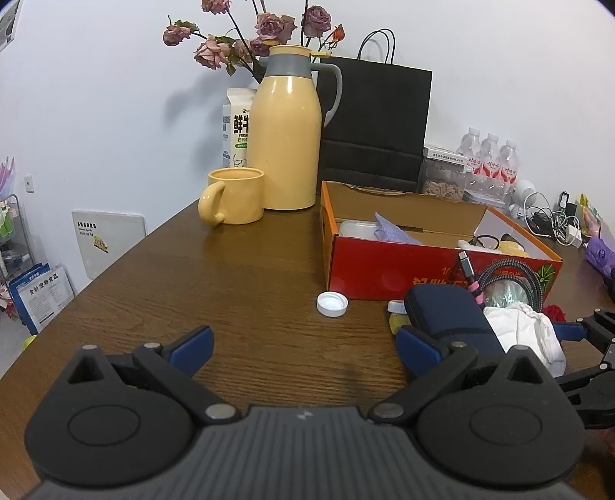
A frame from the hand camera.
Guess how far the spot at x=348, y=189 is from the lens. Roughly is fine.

Depth: 47 centimeters.

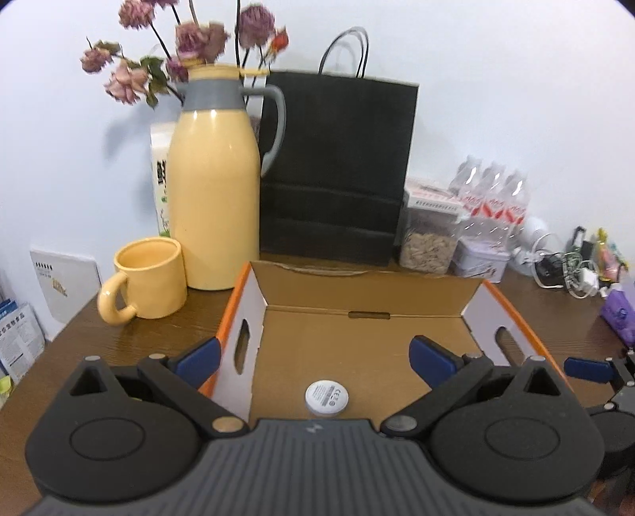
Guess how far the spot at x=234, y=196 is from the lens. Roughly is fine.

Depth: 37 centimeters.

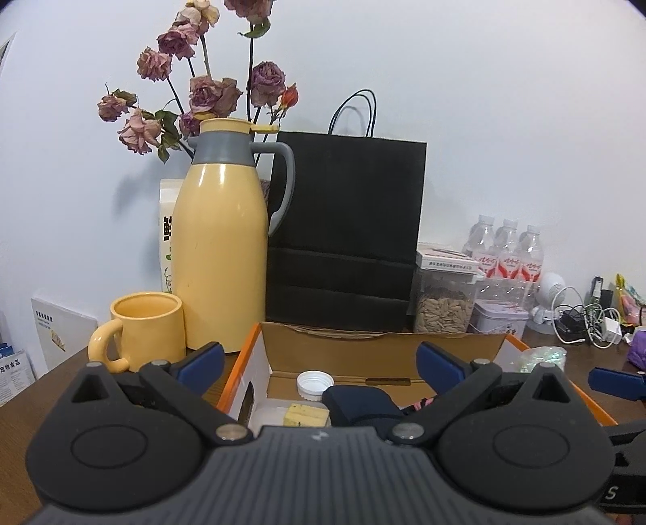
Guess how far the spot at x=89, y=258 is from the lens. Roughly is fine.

Depth: 67 centimeters.

